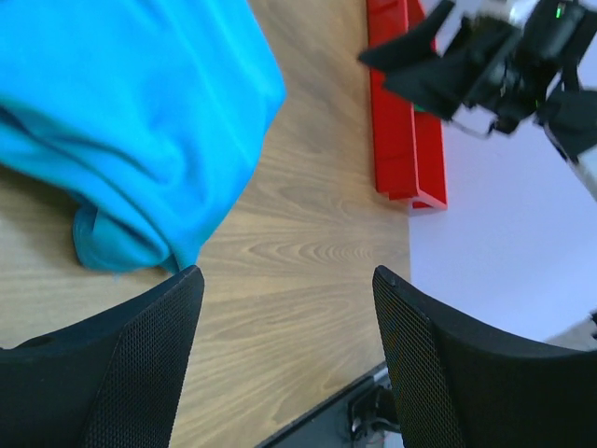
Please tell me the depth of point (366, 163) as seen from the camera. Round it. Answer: Point (366, 163) has a depth from the camera of 63 centimetres.
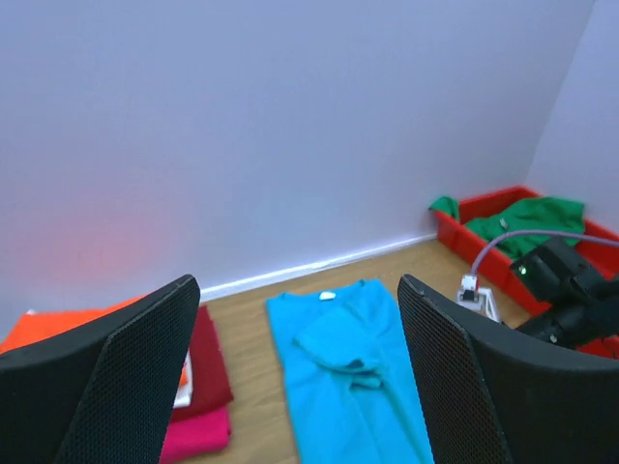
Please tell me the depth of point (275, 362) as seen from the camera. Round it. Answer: Point (275, 362) has a depth from the camera of 59 centimetres.
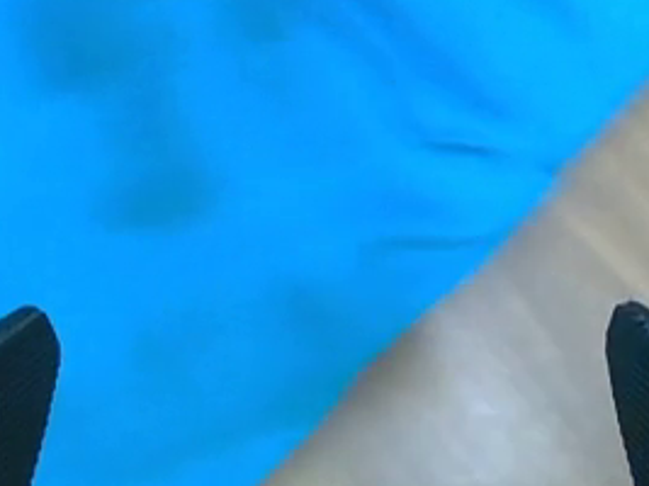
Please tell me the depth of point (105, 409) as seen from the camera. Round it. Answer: Point (105, 409) has a depth from the camera of 26 centimetres.
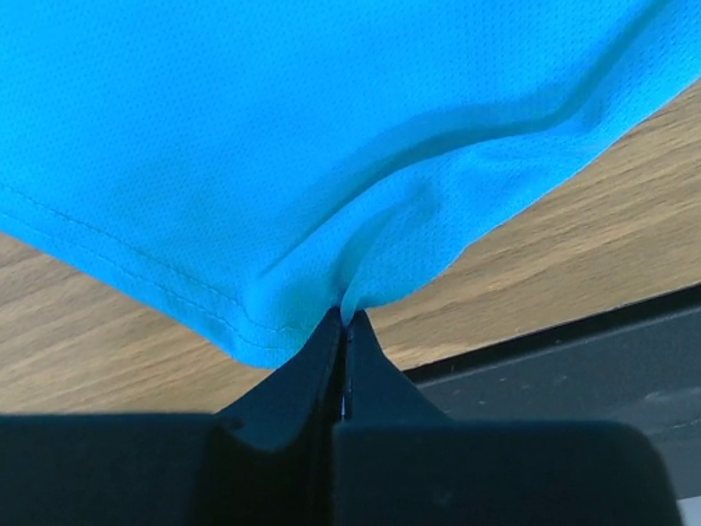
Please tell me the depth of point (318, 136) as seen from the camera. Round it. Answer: Point (318, 136) has a depth from the camera of 13 centimetres.
